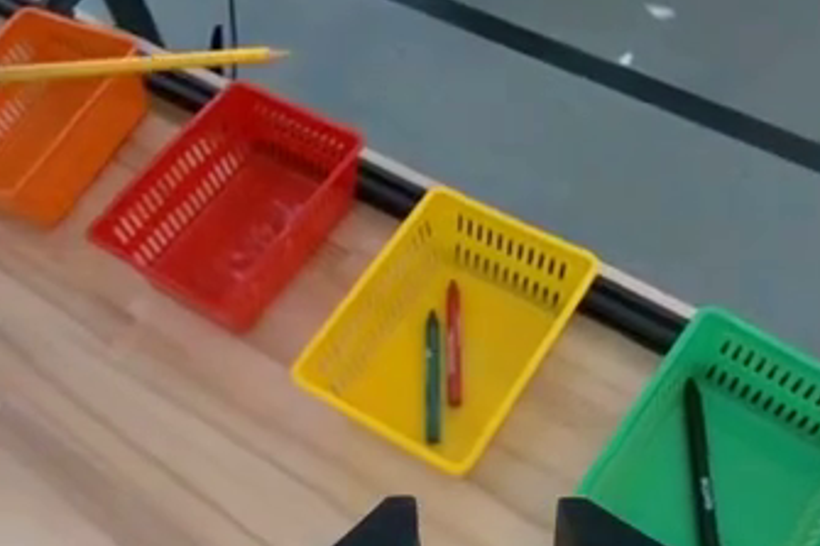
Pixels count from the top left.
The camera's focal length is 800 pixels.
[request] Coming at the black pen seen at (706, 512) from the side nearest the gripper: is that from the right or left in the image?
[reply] left
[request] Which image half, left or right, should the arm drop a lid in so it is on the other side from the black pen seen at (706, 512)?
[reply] left
